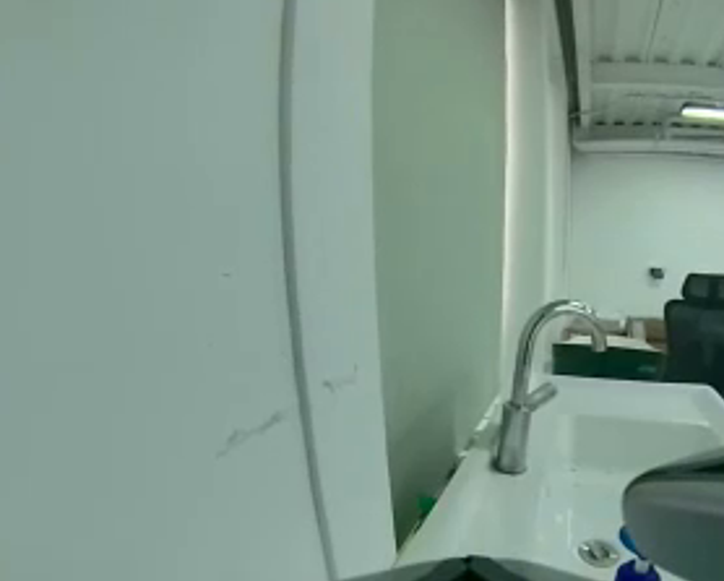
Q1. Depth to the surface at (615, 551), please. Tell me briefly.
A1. Roughly 0.439 m.

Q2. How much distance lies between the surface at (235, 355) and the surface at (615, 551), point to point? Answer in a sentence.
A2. They're about 0.630 m apart.

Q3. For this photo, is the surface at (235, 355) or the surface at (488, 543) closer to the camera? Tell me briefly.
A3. Looks like the surface at (235, 355).

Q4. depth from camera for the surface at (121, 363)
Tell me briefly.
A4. 0.142 m from the camera.

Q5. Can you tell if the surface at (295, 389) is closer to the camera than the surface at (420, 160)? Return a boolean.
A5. True

